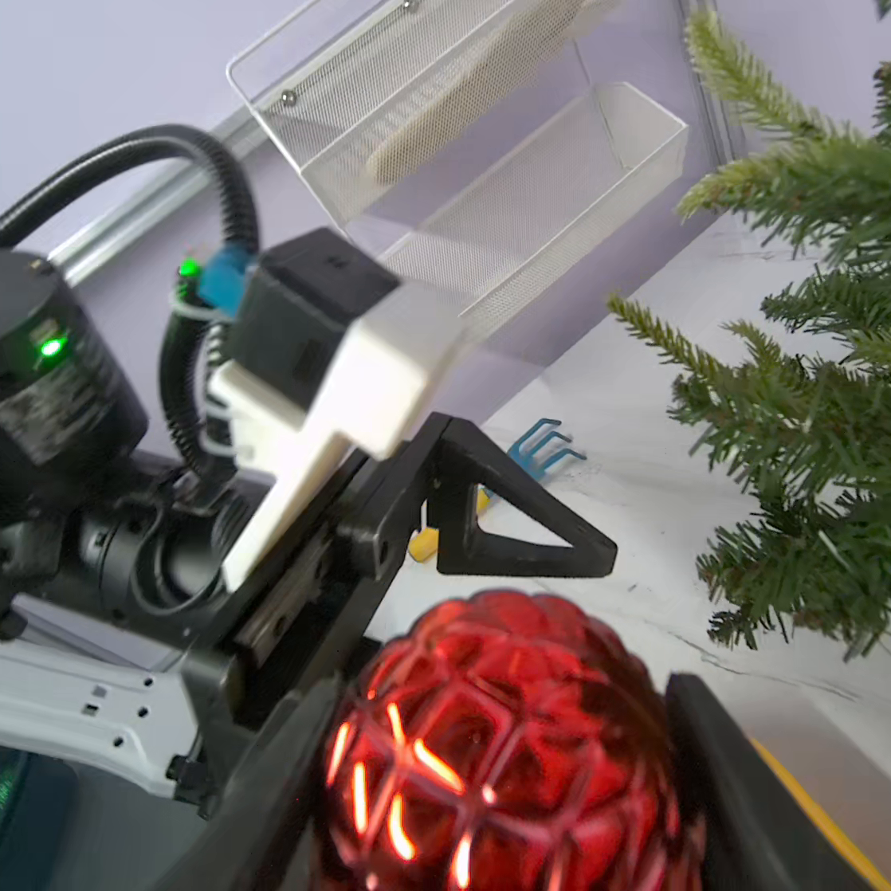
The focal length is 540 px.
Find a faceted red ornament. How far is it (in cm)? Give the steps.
Location: (499, 749)
Opposite edges: (327, 741), (669, 741)
Apparent size = 669 - 327 = 342 px
Real size ≈ 4.9 cm
Depth = focal length × real size / apparent size = 540 × 4.9 / 342 = 7.7 cm
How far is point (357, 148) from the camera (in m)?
0.417
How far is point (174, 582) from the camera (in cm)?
17.3
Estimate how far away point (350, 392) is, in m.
0.120
